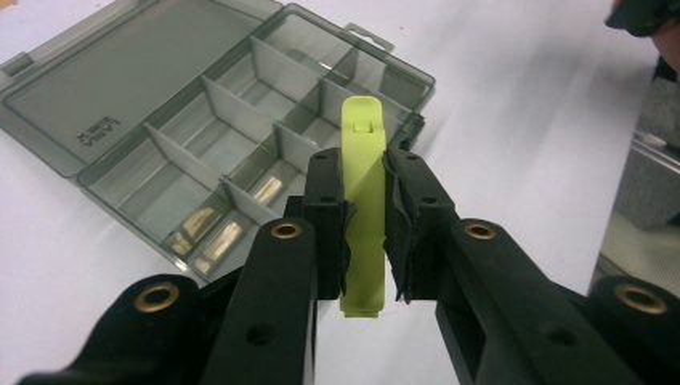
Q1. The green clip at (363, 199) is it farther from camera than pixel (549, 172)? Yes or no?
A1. no

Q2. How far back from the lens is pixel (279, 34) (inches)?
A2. about 11.1 in

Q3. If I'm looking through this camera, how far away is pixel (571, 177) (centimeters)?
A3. about 27.1 cm

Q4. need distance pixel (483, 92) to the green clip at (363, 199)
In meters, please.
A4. about 0.253 m

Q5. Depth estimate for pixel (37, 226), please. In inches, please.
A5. about 8.5 in

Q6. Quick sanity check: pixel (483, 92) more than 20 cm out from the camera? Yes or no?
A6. yes

